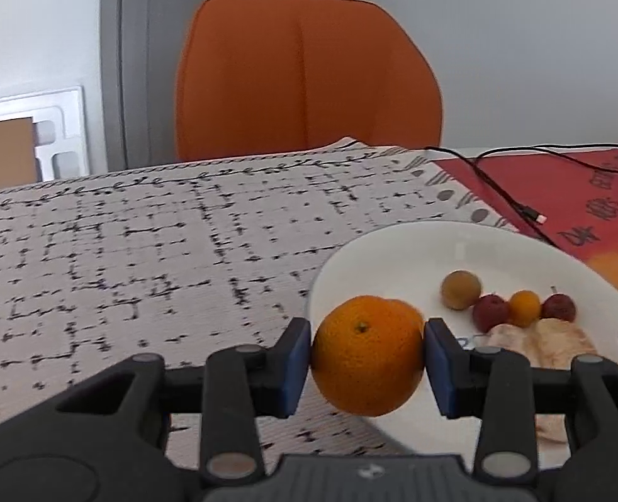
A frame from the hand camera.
Which of the two, the surface at (185, 125) or the surface at (9, 145), is further from the camera?
The surface at (9, 145).
Which of the two, the surface at (131, 124) or the surface at (12, 280), is further from the camera?
The surface at (131, 124).
Which of the two, the surface at (11, 112) or the surface at (275, 252), is further from the camera?
The surface at (11, 112).
What is the distance between the camera and the surface at (420, 77)?
Approximately 760 millimetres.
Length of the straight line joining the surface at (9, 145) and the surface at (275, 252)?
Approximately 1458 millimetres.
how far between the surface at (185, 125) and the surface at (131, 124)
Approximately 1078 millimetres.
